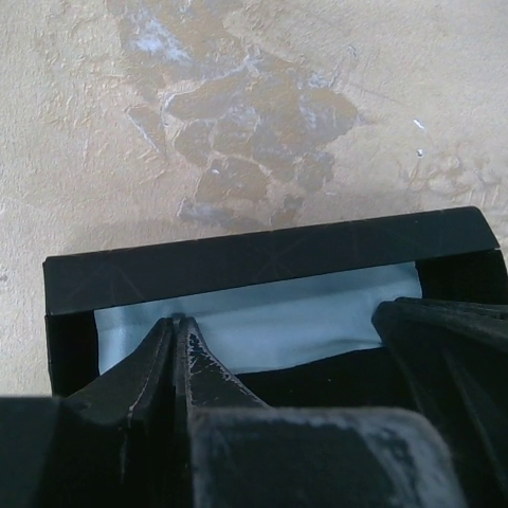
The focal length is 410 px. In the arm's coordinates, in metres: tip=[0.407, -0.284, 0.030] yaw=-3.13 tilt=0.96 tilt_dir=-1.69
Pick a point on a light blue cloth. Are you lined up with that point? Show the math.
Light blue cloth: at (289, 323)
Spot straight below the gripper: (172, 325)
Error right in the picture ≈ 0.045 m
Error up in the picture ≈ 0.000 m
Picture right, in the arm's axes = (cos(yaw), sin(yaw)) = (cos(-3.13), sin(-3.13)) = (-1.000, -0.012)
Picture up, in the arm's axes = (-sin(yaw), cos(yaw)) = (0.012, -1.000)
Move = error right * picture right + error up * picture up = 0.045 * (-1.000, -0.012) + 0.000 * (0.012, -1.000) = (-0.045, -0.001) m
Goal = tip + move = (0.407, -0.284) + (-0.045, -0.001) = (0.362, -0.285) m
Length of the move = sqrt((-0.045)^2 + (-0.001)^2) = 0.045 m
Lined up (within 0.02 m)? 0.045 >= 0.02, so no
